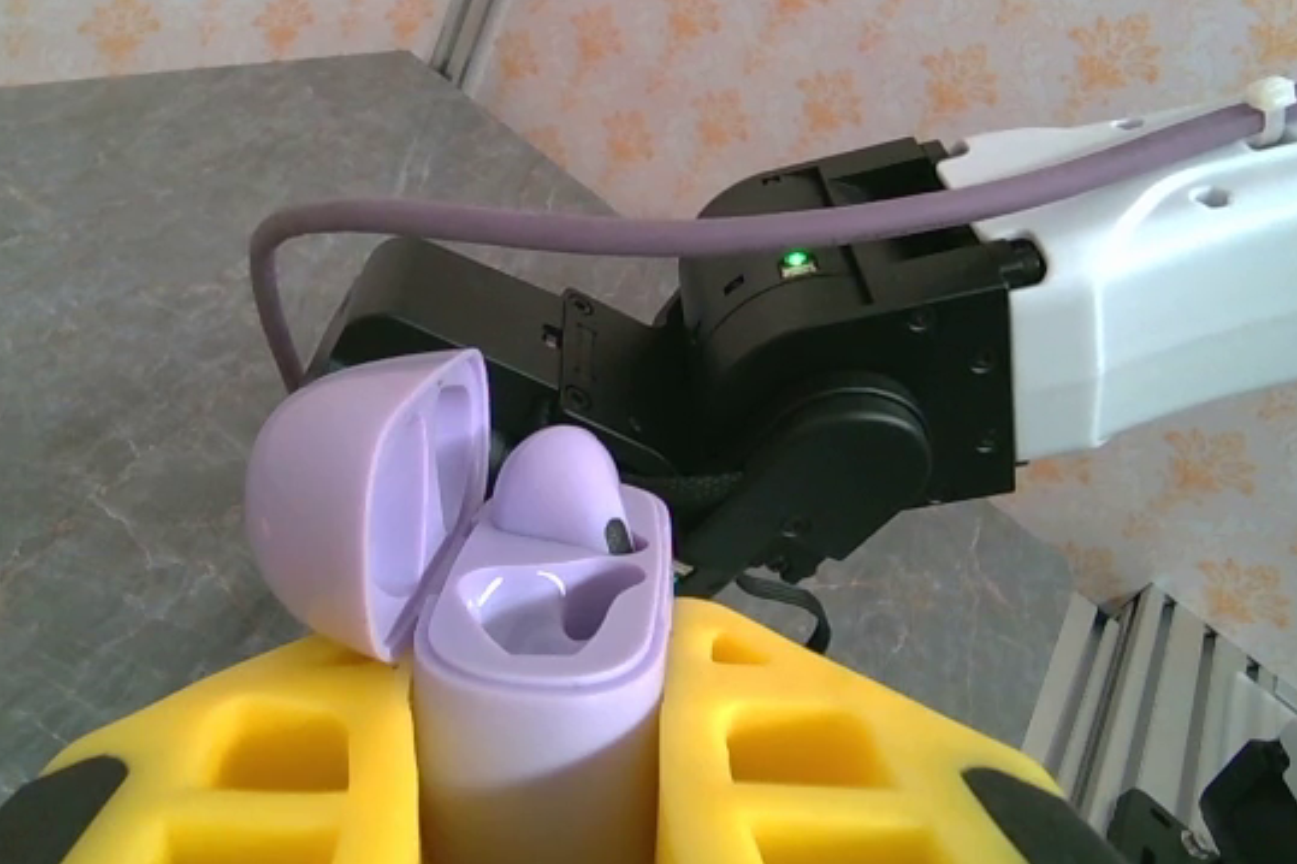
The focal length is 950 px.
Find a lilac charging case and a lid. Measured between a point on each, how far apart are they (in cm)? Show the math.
Lilac charging case: at (530, 631), depth ≈ 8.3 cm
Lid: at (364, 480), depth ≈ 7.0 cm
Gap across the image ≈ 2.0 cm
Depth gap = 8.3 - 7.0 = 1.3 cm
Straight-line distance = √(gap across the image² + depth gap²) = √(2.0² + 1.3²) = 2.4 cm
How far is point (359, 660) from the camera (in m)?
0.08
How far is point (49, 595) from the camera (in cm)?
36.9
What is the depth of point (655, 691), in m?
0.07
